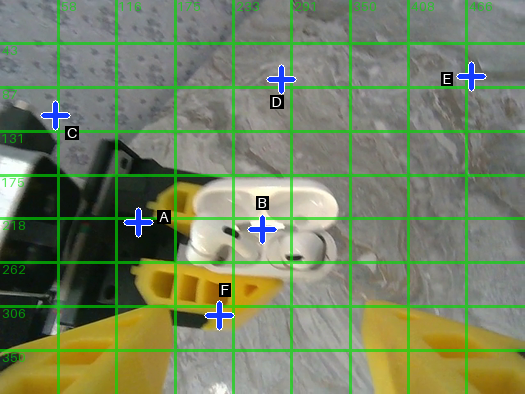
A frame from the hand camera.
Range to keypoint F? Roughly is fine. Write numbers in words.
one hundred thirty-six millimetres

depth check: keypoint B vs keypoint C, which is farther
keypoint C

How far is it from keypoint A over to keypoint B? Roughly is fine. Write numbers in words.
sixty-three millimetres

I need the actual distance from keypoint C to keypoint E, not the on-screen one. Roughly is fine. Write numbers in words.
six hundred seventy-one millimetres

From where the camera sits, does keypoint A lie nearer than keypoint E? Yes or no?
yes

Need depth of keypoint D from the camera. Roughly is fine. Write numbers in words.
five hundred forty-seven millimetres

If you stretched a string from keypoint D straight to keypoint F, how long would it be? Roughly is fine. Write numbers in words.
four hundred eighty-four millimetres

